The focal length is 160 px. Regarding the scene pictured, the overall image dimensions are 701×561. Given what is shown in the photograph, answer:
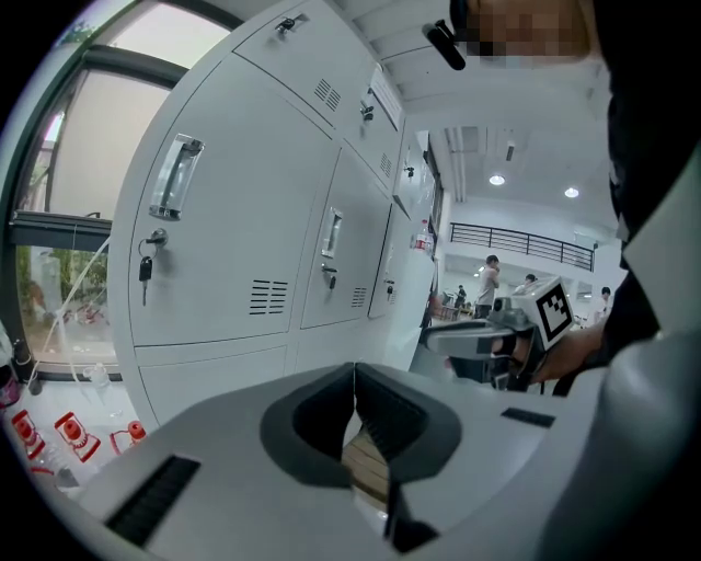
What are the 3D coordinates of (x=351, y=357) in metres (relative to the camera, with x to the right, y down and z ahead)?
(0.000, 0.271, 0.544)

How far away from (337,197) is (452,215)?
6.311 metres

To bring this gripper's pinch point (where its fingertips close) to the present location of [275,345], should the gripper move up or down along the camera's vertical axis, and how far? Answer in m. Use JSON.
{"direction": "down", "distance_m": 0.076}

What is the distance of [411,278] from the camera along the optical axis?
86.9cm

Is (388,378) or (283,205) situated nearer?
(388,378)

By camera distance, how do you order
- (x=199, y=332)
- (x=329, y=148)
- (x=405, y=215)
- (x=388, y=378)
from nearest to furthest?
(x=388, y=378)
(x=199, y=332)
(x=329, y=148)
(x=405, y=215)

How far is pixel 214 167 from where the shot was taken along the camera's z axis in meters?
0.157

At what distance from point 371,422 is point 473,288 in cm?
569.1

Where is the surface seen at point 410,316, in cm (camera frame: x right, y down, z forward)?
(35.2, 21.7, 94.4)

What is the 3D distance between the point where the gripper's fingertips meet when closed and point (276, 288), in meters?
0.223

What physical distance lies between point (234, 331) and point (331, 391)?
0.232m

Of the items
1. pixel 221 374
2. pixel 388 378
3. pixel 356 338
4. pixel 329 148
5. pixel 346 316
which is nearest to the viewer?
pixel 388 378

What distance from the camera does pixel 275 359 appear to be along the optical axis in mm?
300

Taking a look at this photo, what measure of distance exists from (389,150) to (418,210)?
43.1 centimetres

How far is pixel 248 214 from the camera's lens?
214 mm

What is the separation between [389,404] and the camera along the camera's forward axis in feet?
0.233

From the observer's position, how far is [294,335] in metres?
0.330

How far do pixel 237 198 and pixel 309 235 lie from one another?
0.146 meters

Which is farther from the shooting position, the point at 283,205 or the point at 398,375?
the point at 283,205

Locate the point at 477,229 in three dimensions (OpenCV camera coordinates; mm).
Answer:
(4281, -1713, 4720)

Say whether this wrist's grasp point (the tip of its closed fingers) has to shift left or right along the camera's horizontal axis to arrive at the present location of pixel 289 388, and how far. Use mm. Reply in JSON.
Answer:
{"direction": "left", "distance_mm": 39}

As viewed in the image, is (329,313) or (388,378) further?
(329,313)

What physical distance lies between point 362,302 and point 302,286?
0.247 metres

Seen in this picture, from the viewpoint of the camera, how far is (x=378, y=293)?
59.8 cm

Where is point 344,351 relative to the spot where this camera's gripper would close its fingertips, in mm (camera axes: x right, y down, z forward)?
(-29, 174, 393)

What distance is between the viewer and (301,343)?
0.351 m

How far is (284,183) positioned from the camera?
24.6 centimetres
